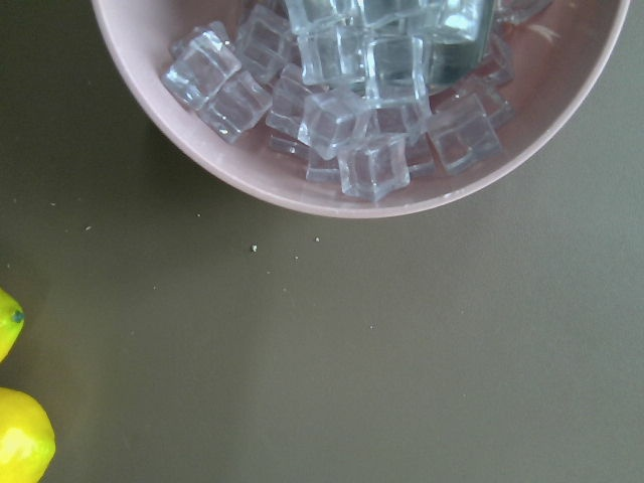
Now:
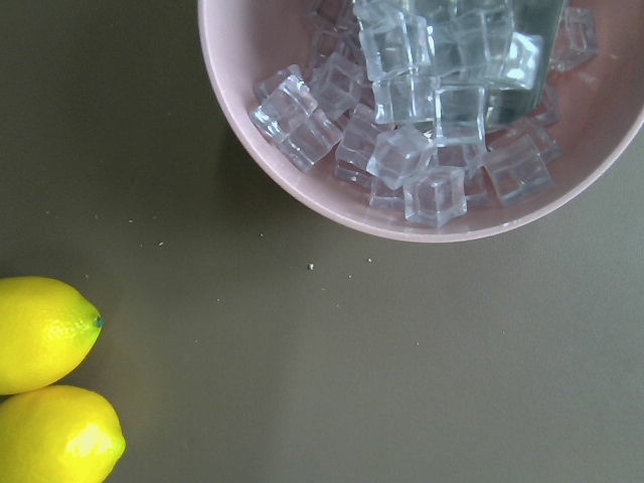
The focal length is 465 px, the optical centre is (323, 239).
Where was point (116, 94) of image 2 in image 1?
[28, 61]
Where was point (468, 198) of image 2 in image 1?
[415, 168]
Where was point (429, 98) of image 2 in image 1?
[359, 52]
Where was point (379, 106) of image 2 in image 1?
[308, 64]
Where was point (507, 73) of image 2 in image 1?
[445, 22]
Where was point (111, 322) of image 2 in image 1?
[37, 315]
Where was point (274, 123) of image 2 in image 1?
[193, 88]
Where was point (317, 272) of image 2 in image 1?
[261, 254]
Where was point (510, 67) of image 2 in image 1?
[448, 15]
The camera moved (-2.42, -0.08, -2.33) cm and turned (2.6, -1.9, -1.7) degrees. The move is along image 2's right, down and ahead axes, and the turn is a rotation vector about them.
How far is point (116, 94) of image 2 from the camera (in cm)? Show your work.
Same point in image 1: (28, 61)
Lens distortion: small
With the camera's turn undone = (28, 61) rotated by (-2.6, 1.9, 1.7) degrees = (59, 80)
Shift in x = 59 - 116 = -57 px
Pixels from centre = 59 - 323 = -264 px
Depth = (focal length × move right - pixels from centre × move ahead) / shift = (465 × (-2.42) - (-264) × (-2.33)) / (-57) = (-1125.3 - 615.12) / (-57) = -1740.42 / (-57) = 30.5 cm
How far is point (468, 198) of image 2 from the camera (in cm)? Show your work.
Same point in image 1: (415, 168)
Lens distortion: small
With the camera's turn undone = (415, 168) rotated by (-2.6, 1.9, 1.7) degrees = (432, 192)
Shift in x = 432 - 468 = -36 px
Pixels from centre = 432 - 323 = 109 px
Depth = (focal length × move right - pixels from centre × move ahead) / shift = (465 × (-2.42) - 109 × (-2.33)) / (-36) = (-1125.3 - (-253.97)) / (-36) = -871.33 / (-36) = 24.2 cm
